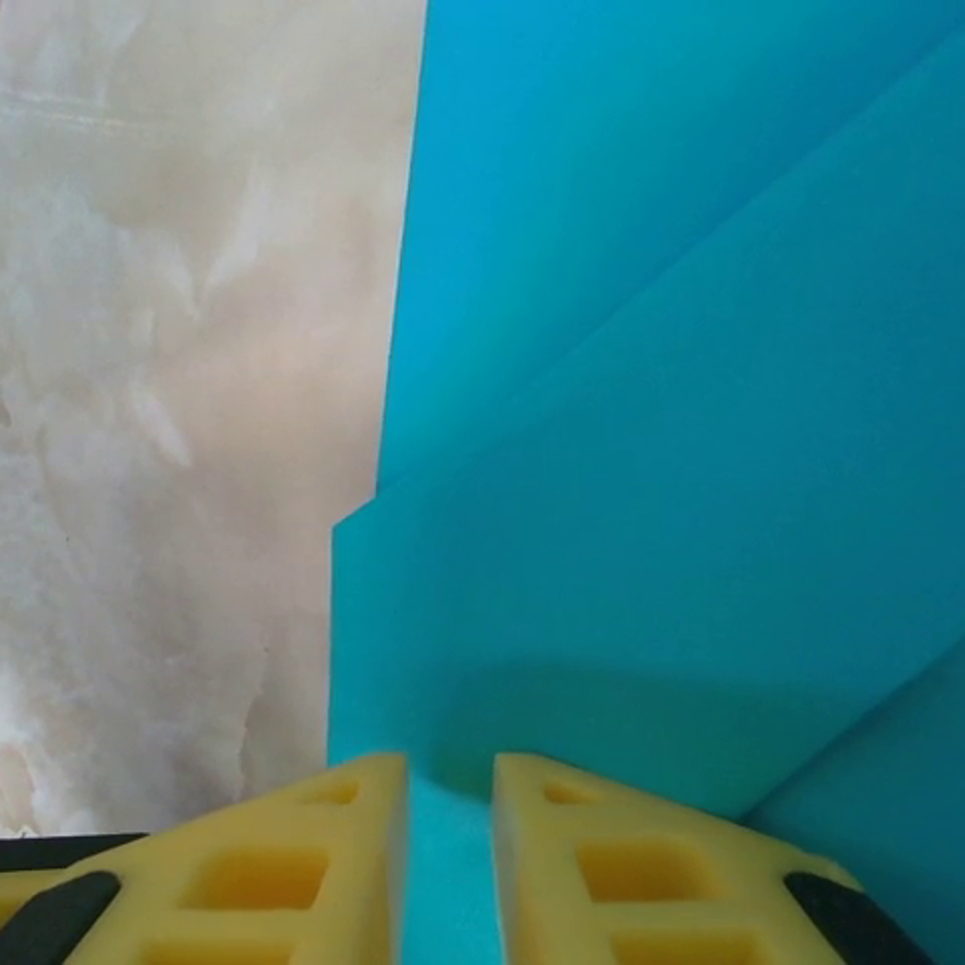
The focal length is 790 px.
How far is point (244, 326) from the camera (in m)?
0.11
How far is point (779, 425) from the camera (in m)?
0.07
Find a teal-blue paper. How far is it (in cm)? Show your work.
Position in the image: (819, 451)
Edge pixels: (616, 317), (905, 680)
Apparent size = √((905 − 616)² + (680 − 317)²) = 464 px
Actual size ≈ 3.9 cm
Depth = focal length × actual size ÷ apparent size = 790 × 3.9 ÷ 464 = 6.6 cm
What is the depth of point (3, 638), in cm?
19.6
